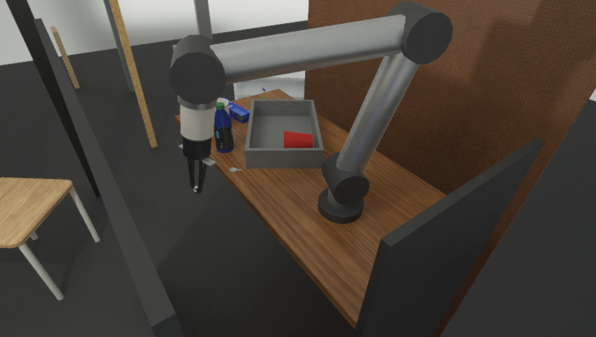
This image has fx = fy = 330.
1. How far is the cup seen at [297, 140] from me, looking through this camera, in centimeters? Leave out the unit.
113.7
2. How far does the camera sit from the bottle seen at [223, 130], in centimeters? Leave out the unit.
111.8
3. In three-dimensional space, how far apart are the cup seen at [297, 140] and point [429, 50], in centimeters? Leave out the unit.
56.4
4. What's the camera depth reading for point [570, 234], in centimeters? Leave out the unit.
216.1
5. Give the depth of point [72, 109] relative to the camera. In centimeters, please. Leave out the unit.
53.9
